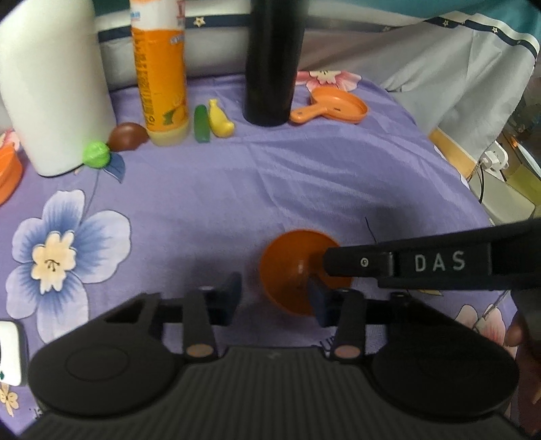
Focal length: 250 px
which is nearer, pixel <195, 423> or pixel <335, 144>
Pixel <195, 423>
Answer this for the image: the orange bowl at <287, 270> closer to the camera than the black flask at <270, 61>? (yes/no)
Yes
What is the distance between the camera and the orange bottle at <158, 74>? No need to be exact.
20 centimetres
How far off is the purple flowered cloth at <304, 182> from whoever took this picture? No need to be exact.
26 centimetres
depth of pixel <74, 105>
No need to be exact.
19 centimetres
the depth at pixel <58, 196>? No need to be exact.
21 centimetres
